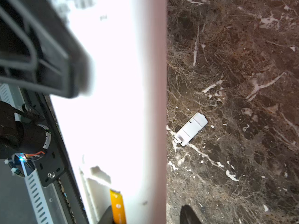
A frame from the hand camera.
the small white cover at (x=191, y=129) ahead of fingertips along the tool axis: 18.3 cm
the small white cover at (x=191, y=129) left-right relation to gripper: Right
